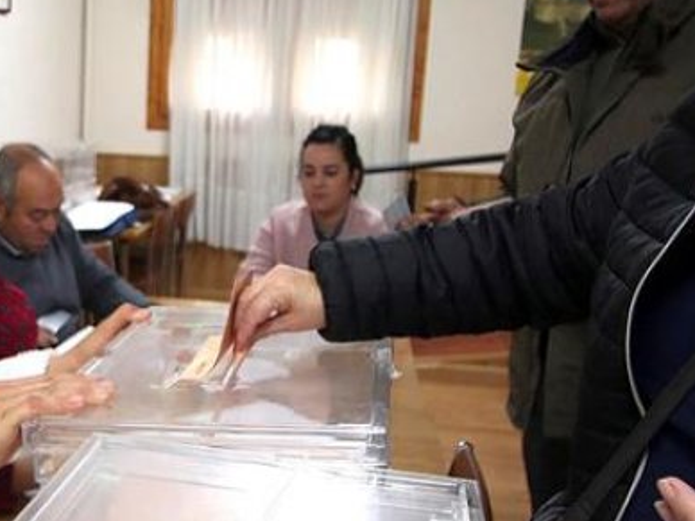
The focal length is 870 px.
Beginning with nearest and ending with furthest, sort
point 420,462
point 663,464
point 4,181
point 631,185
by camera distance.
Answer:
1. point 663,464
2. point 631,185
3. point 420,462
4. point 4,181

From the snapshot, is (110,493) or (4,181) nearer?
(110,493)

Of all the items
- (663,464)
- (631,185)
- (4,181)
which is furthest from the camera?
(4,181)

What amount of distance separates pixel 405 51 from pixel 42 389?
4436mm

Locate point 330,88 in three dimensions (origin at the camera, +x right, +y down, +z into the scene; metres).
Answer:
(-0.12, -1.03, 5.29)

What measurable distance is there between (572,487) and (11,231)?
1887mm

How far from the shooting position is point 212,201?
17.9 feet

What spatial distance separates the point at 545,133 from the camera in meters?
2.02

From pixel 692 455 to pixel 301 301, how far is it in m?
0.52

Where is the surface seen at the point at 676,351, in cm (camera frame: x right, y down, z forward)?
(30, 9, 85)

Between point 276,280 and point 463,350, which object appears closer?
point 276,280

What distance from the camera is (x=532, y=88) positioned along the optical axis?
223 centimetres

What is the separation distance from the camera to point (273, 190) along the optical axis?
539 cm

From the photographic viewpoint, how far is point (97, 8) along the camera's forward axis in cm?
536

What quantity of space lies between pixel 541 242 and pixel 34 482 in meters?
0.78

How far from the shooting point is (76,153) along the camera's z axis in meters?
4.88

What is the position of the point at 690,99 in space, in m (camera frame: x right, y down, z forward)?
(0.35, -0.17, 0.96)

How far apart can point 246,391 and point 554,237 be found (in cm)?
47

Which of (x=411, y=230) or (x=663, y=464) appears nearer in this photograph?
(x=663, y=464)

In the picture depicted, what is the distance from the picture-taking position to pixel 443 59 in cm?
532

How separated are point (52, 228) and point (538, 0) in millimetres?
3662

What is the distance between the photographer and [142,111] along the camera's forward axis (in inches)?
216

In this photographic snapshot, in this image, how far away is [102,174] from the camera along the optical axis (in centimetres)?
558
